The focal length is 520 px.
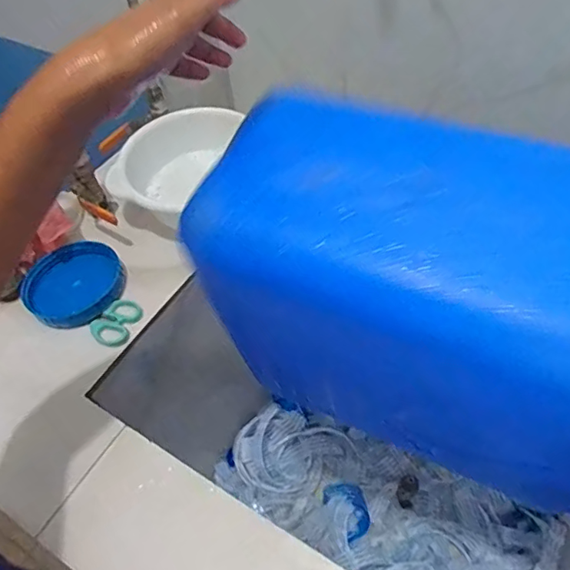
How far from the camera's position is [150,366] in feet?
2.18

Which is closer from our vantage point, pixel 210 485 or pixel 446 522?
pixel 210 485

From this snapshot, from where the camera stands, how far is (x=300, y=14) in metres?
0.62

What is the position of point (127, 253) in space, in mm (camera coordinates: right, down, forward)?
(-213, -43, 695)

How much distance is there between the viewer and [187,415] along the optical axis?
2.542ft

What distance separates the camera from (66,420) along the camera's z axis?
1.822 feet

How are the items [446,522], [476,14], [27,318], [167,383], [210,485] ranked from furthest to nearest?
[446,522], [167,383], [27,318], [476,14], [210,485]

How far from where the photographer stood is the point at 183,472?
1.703 ft

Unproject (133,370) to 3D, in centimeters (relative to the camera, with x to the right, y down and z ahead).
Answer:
(-18.7, 10.6, 63.6)

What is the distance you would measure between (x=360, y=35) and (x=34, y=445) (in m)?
0.60

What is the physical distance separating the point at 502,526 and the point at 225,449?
1.533 feet

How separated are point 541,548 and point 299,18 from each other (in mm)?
805

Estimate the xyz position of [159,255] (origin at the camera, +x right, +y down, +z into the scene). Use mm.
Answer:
(-166, -39, 682)

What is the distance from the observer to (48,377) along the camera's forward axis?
23.16 inches

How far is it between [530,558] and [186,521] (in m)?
0.55

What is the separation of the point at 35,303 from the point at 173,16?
45.6cm

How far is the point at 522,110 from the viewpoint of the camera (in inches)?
22.50

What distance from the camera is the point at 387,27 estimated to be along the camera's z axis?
616 mm

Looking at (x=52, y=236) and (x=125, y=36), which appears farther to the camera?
(x=52, y=236)

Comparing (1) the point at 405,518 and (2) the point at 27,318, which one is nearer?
(2) the point at 27,318

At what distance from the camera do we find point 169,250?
68.3 cm

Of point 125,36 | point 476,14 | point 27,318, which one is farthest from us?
point 27,318

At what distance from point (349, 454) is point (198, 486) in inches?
17.88
